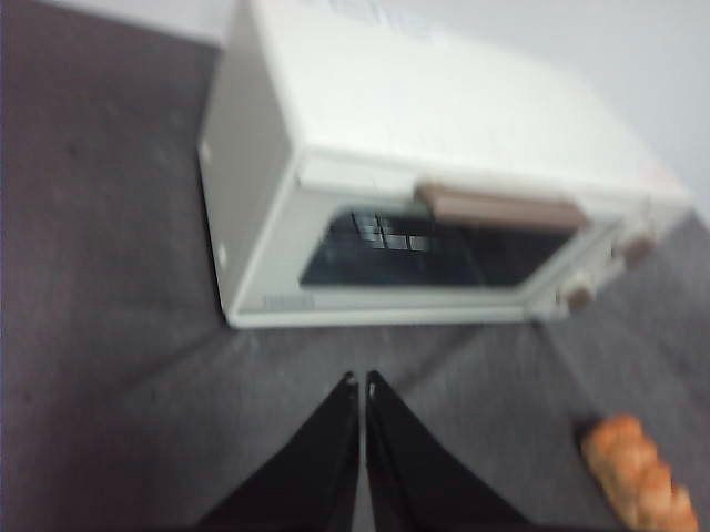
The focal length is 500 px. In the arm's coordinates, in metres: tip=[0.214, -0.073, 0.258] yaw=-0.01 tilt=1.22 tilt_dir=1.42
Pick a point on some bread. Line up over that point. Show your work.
Bread: pixel (641, 492)
Spot straight below the gripper: below the picture
Error right in the picture ≈ 0.321 m
Error up in the picture ≈ 0.101 m
Picture right, in the arm's axes = (cos(yaw), sin(yaw)) = (cos(-0.01), sin(-0.01)) = (1.000, -0.010)
Picture up, in the arm's axes = (-sin(yaw), cos(yaw)) = (0.010, 1.000)
Move = error right × picture right + error up × picture up = 0.321 × (1.000, -0.010) + 0.101 × (0.010, 1.000) = (0.322, 0.098) m
New position = tip + move = (0.214, -0.073) + (0.322, 0.098) = (0.536, 0.025) m
Length of the move = √(0.322² + 0.098²) = 0.337 m
Lined up already (within 0.02 m)? 0.337 ≥ 0.02, so no
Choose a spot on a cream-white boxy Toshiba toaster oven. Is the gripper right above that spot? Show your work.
Cream-white boxy Toshiba toaster oven: pixel (405, 172)
Spot straight below the gripper: below the picture
Error right in the picture ≈ 0.039 m
Error up in the picture ≈ 0.171 m
Picture right, in the arm's axes = (cos(yaw), sin(yaw)) = (cos(-0.01), sin(-0.01)) = (1.000, -0.010)
Picture up, in the arm's axes = (-sin(yaw), cos(yaw)) = (0.010, 1.000)
Move = error right × picture right + error up × picture up = 0.039 × (1.000, -0.010) + 0.171 × (0.010, 1.000) = (0.041, 0.171) m
New position = tip + move = (0.214, -0.073) + (0.041, 0.171) = (0.255, 0.098) m
Length of the move = √(0.041² + 0.171²) = 0.176 m
Lined up (within 0.02 m)? 0.176 ≥ 0.02, so no
